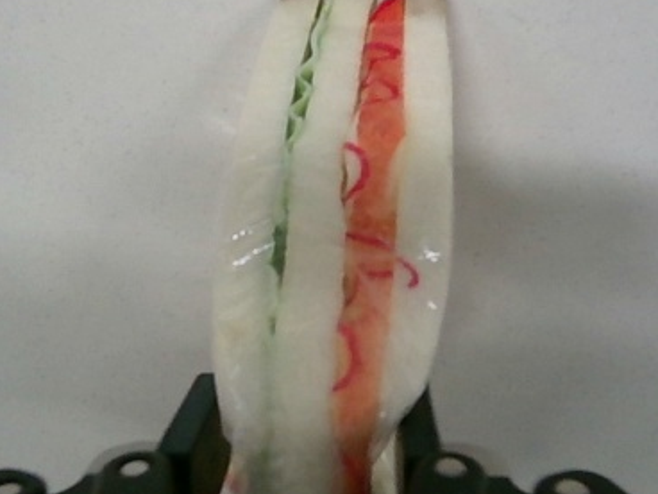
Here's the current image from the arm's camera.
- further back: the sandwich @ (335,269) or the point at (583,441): the point at (583,441)
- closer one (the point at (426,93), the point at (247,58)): the point at (426,93)
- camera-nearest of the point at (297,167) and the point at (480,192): the point at (297,167)
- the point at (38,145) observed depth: 21.5 cm
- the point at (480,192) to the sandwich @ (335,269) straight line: 8.1 cm
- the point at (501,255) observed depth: 21.0 cm
